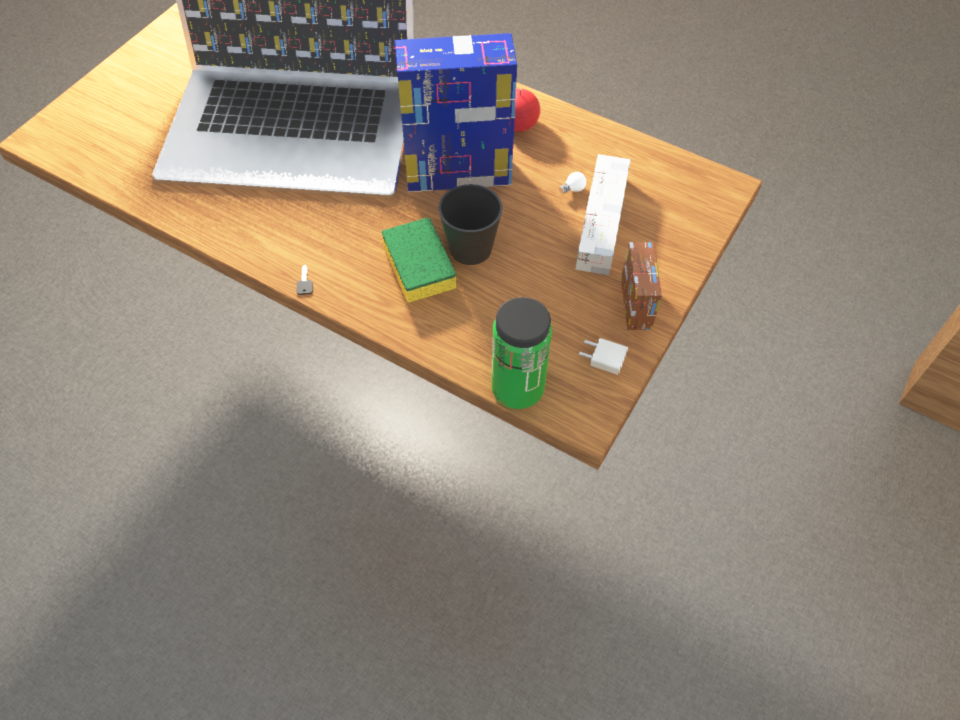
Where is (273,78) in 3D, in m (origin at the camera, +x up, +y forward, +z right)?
(0.431, 1.357, -0.316)

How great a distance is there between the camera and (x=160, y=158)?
4.149ft

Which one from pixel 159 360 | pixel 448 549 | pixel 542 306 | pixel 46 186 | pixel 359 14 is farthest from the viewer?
pixel 46 186

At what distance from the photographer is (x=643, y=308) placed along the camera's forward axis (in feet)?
3.554

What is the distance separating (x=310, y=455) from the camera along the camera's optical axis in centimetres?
206.4

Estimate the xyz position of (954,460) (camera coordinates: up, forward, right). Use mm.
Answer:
(-234, 2065, 1105)

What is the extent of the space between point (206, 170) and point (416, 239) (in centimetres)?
33.5

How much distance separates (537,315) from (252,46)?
0.695 meters

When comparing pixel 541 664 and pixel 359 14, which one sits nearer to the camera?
pixel 359 14

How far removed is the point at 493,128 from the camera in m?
1.163

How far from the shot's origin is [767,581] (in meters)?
1.907

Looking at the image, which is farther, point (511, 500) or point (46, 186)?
point (46, 186)

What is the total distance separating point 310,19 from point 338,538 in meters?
1.111

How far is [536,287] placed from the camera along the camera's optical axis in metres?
1.159

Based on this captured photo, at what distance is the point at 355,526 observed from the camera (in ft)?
6.463

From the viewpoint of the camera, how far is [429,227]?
1.173 metres

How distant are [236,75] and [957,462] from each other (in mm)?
1775

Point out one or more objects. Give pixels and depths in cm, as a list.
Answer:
- jar [520, 352]: 95.2 cm
- key [304, 284]: 115.6 cm
